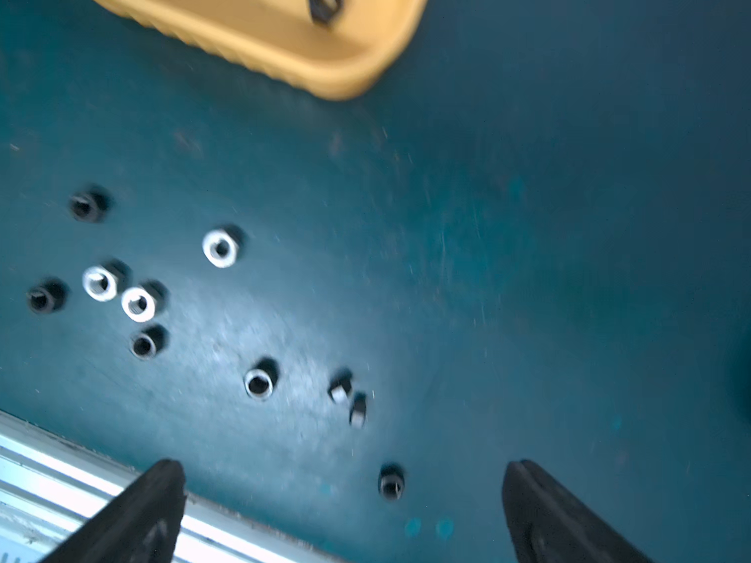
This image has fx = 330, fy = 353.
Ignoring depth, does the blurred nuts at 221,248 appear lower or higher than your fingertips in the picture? higher
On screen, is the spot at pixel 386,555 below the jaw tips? yes
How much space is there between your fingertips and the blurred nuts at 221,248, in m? 0.208
